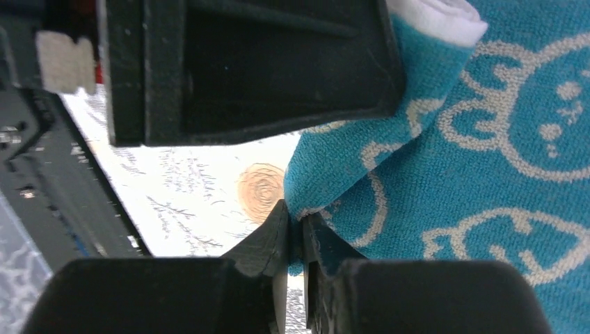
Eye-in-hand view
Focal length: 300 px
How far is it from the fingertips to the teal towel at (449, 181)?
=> 2.8 inches
